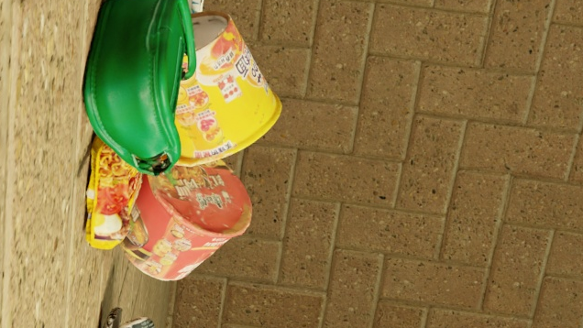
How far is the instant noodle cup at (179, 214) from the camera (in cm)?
96.7
